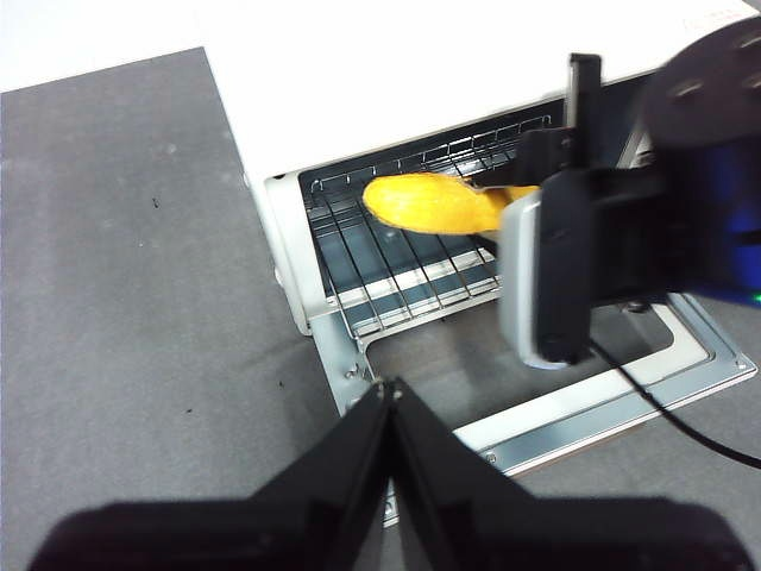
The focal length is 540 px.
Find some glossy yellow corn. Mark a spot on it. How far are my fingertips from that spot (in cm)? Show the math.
Where the fingertips would meet: pixel (393, 415), depth ≈ 12.3 cm
Glossy yellow corn: pixel (429, 202), depth ≈ 32.4 cm
Forward = object depth - fingertip depth = 32.4 - 12.3 = 20.1 cm
Right of the fingertips ≈ 2.3 cm
Down from the fingertips ≈ -8.0 cm
Distance = sqrt(forward^2 + right^2 + down^2) = sqrt(20.1^2 + 2.3^2 + (-8.0)^2) = 21.8 cm
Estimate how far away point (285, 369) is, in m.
0.447
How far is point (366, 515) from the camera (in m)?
0.089
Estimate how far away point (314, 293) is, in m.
0.399
